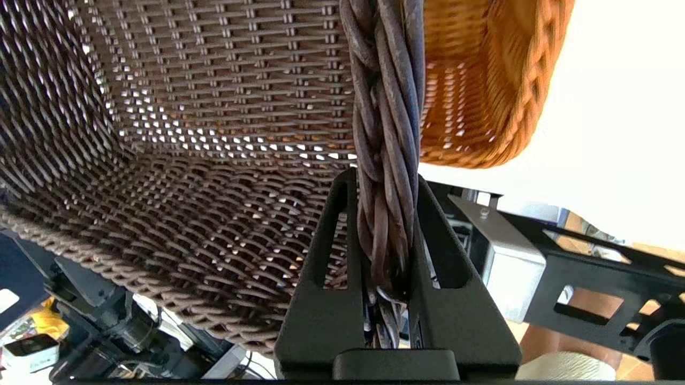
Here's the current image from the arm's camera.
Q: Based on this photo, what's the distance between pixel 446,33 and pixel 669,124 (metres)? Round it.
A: Best guess: 0.19 m.
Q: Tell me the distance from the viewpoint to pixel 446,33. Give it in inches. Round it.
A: It's about 11 in away.
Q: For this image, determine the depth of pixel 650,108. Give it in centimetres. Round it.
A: Around 26 cm.
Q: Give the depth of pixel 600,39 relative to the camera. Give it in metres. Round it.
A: Pixel 600,39 sits about 0.25 m away.
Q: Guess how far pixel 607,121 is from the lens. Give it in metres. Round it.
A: It's roughly 0.28 m from the lens.
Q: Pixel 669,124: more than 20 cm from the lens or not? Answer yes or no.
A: yes
